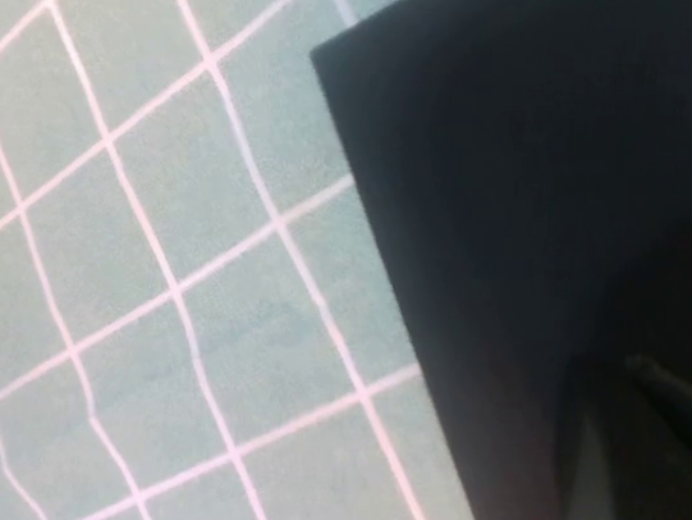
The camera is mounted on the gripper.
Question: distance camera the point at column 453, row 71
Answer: around 14.6 cm

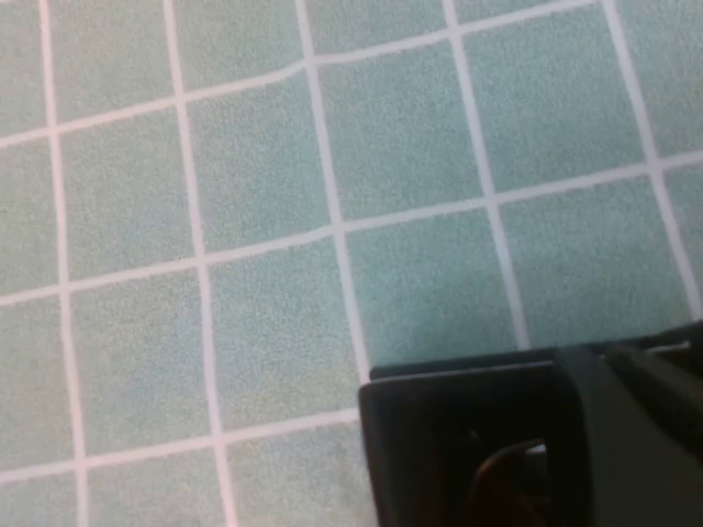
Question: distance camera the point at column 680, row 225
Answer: around 15.9 cm

